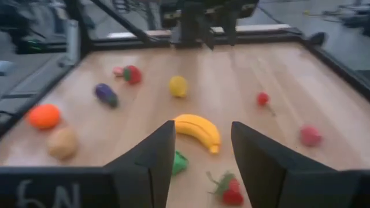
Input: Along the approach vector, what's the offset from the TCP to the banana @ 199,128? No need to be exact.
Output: Around 7 in
